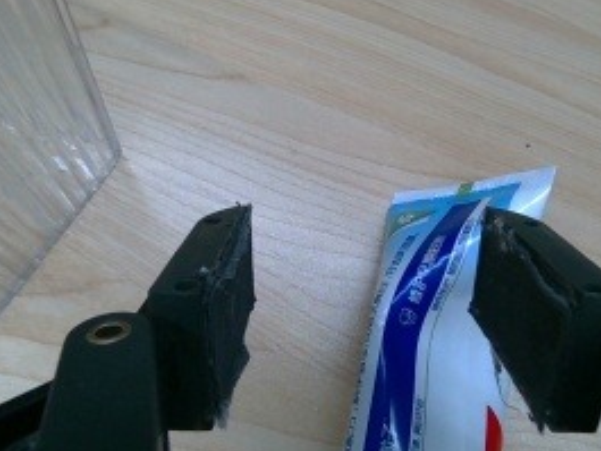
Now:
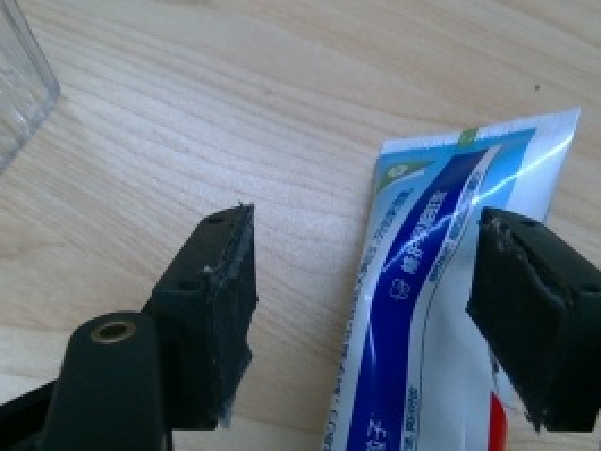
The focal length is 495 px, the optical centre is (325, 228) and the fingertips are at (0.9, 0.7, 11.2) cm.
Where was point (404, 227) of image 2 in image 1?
[411, 265]
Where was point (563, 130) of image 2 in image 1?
[542, 184]
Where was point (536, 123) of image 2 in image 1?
[520, 178]
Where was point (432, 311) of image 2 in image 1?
[436, 334]
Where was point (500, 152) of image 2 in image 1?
[490, 203]
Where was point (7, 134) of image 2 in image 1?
[79, 189]
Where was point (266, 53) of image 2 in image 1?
[293, 119]
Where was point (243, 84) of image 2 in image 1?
[273, 146]
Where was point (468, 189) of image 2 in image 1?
[463, 233]
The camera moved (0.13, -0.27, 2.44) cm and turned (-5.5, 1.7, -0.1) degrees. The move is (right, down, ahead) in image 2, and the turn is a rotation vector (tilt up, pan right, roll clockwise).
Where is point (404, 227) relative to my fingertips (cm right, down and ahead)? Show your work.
In image 1: (411, 265)
Lens distortion: small, but the point shifts too little to triangulate reliably
Depth ~ 11.7 cm
Right of the camera = (x - centre x) * depth / focal length = (404 - 325) * 11.7 / 495 = 1.9 cm
Down from the camera = (y - centre y) * depth / focal length = (227 - 228) * 11.7 / 495 = 0.0 cm
Offset = (right, down, depth) - fingertips = (1.9, 0.0, 11.7) - (0.9, 0.7, 11.2) = (1.0, -0.7, 0.5) cm
Would closing now pinch that exact spot? maybe
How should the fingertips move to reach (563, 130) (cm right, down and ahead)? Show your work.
In image 1: (542, 184)
Lens distortion: small
With the camera's turn undone = (542, 184) rotated by (5.5, -1.7, 0.1) degrees = (528, 137)
Parallax in x = 528 - 563 = -35 px
Pixels from centre = 528 - 325 = 203 px
Depth = (focal length * move right - pixels from centre * move ahead) / parallax = (495 * 0.13 - 203 * 2.44) / (-35) = (64.35 - 495.32) / (-35) = -430.97 / (-35) = 12.3 cm
Right of the camera = (x - centre x) * depth / focal length = (563 - 325) * 12.3 / 495 = 5.9 cm
Down from the camera = (y - centre y) * depth / focal length = (130 - 228) * 12.3 / 495 = -2.4 cm
Offset = (right, down, depth) - fingertips = (5.9, -2.4, 12.3) - (0.9, 0.7, 11.2) = (5.0, -3.1, 1.1) cm
Would closing now pinch that exact spot? no
